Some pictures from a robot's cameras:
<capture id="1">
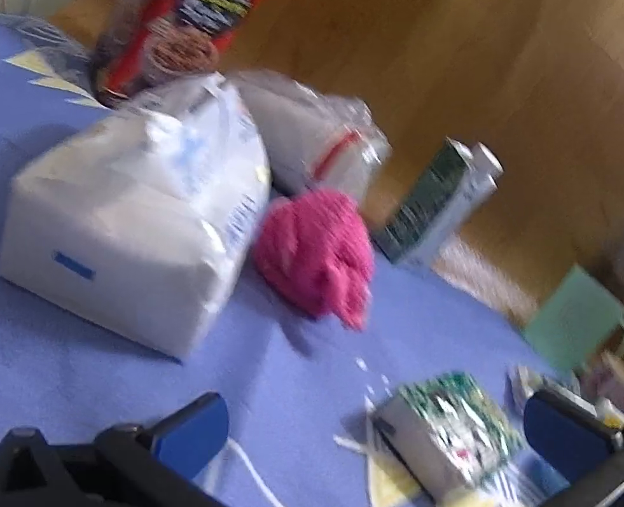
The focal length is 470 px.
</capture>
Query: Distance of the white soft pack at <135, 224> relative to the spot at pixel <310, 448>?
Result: Approx. 10.4 cm
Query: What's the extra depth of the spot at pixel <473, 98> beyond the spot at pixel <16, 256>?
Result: Approx. 30.9 cm
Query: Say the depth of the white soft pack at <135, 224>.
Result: Approx. 14.4 cm
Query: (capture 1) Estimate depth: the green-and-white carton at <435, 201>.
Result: Approx. 39.8 cm
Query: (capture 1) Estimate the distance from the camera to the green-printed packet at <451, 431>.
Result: Approx. 19.3 cm
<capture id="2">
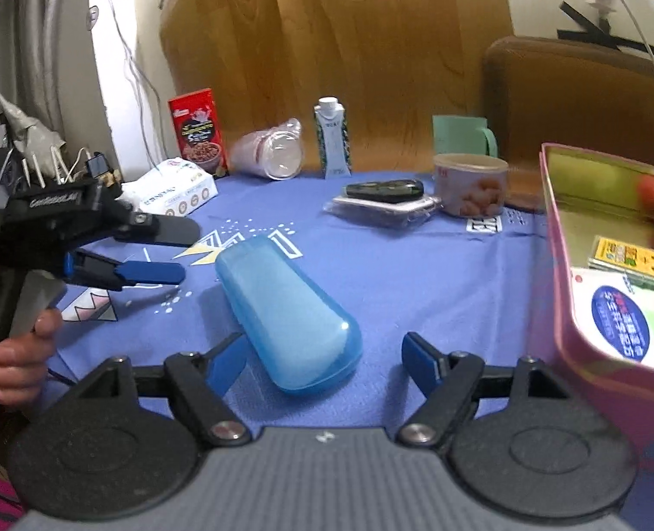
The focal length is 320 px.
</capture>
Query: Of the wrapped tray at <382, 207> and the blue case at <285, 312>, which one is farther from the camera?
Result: The wrapped tray
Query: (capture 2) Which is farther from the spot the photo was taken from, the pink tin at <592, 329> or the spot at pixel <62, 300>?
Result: The spot at pixel <62, 300>
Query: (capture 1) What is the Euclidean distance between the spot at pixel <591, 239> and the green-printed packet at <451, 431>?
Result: Approx. 41.8 cm
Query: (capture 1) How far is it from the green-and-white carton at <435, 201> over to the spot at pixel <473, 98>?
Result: Approx. 14.5 cm
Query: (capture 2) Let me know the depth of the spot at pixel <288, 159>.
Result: Approx. 51.9 cm
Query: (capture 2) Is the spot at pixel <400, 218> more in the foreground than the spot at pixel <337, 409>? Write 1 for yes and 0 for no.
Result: 0
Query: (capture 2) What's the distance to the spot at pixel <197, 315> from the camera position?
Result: Approx. 22.8 cm
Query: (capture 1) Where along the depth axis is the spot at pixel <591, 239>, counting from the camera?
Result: Approx. 49.6 cm
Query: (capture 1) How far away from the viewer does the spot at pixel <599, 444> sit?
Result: Approx. 8.8 cm
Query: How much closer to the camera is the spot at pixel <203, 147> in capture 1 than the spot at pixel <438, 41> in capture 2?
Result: 22.0 cm
